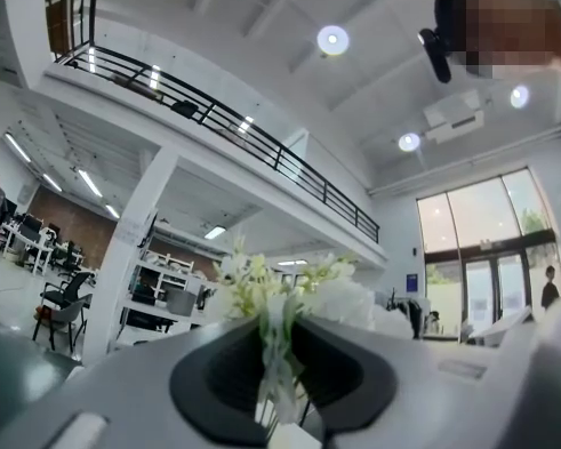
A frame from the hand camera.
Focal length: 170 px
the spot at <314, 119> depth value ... 4.0 meters
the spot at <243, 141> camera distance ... 2.7 meters
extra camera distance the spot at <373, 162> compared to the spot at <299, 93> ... 1.5 meters
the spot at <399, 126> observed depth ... 4.0 meters
